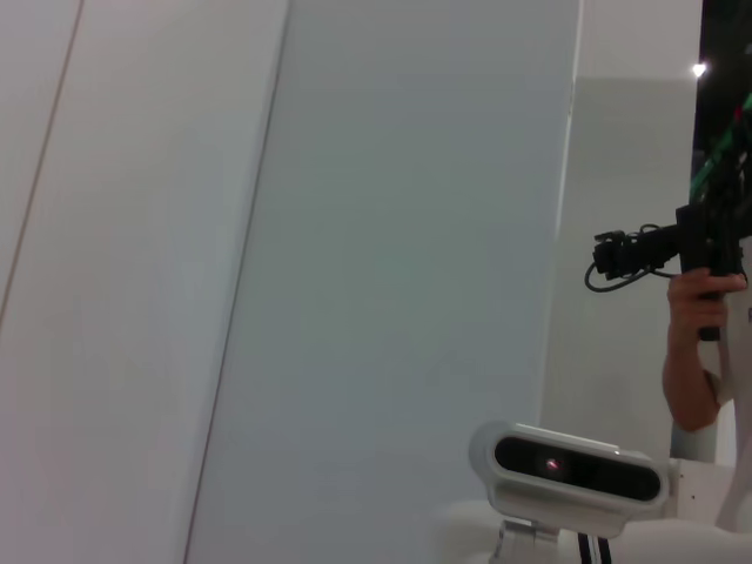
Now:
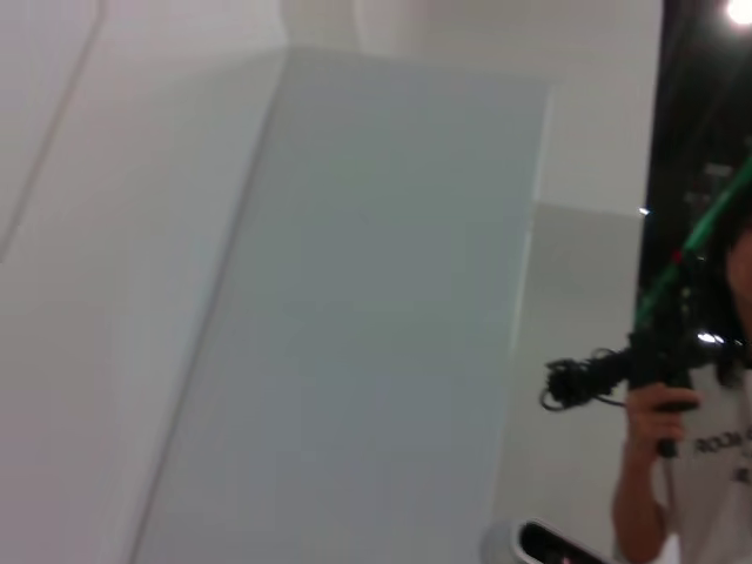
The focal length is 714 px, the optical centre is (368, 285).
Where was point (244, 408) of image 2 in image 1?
[293, 323]
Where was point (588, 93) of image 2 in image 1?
out of view
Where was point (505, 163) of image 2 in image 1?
[539, 44]
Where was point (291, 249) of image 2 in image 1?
[323, 161]
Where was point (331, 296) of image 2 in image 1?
[367, 205]
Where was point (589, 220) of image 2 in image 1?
[640, 88]
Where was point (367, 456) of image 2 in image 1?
[416, 360]
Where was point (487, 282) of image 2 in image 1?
[526, 175]
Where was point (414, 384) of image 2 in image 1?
[457, 287]
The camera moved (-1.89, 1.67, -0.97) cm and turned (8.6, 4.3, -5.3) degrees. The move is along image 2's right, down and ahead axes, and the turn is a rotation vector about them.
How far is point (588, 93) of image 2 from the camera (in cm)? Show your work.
Match in image 1: out of view, so can't triangulate
Depth by eye: about 201.1 cm
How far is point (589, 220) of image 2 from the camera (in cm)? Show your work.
Match in image 1: (640, 88)
Lens distortion: small
Without the rotation = (640, 88) rotated by (-8.6, -4.3, 5.3) degrees = (585, 225)
Shift in y = 225 - 220 = 5 px, too small to triangulate
Depth by eye: about 192.3 cm
